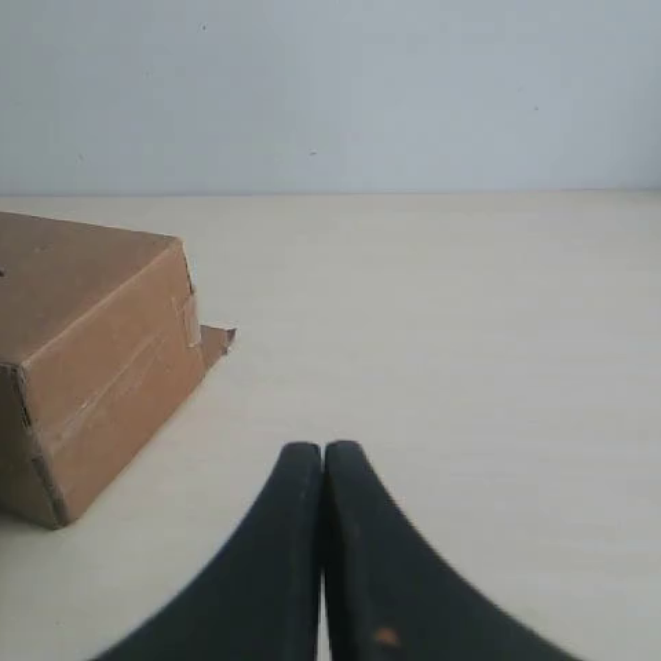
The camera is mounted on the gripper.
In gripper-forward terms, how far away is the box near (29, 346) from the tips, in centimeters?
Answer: 17.9
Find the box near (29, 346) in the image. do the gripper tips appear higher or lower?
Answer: lower
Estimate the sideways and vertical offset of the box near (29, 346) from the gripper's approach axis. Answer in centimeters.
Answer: 12.7 left, then 5.1 down
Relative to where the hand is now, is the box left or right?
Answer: left
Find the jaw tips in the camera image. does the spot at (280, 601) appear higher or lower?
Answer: lower
